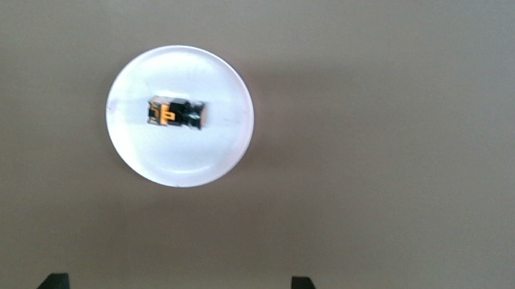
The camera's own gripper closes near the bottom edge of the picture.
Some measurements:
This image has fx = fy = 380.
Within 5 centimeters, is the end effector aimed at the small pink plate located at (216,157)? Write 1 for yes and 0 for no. 1
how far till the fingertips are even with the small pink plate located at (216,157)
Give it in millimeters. 348 millimeters
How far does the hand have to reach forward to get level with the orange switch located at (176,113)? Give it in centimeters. 30.0 centimeters
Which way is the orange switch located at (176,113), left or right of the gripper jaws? Left
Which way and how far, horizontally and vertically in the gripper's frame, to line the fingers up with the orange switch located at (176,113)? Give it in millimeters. Left: 25 millimeters; up: 68 millimeters
